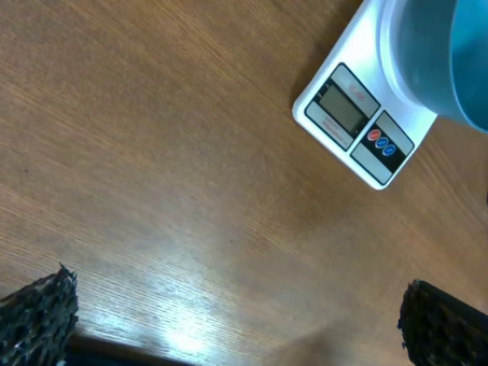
| TCP centering move for the bowl near [487, 54] (inches; positive means right and down) | 9, -1 |
| claw tip to the scale near [361, 124] distance (inches) | 11 |
| the bowl near [487, 54] z distance from camera (inches) | 14 |
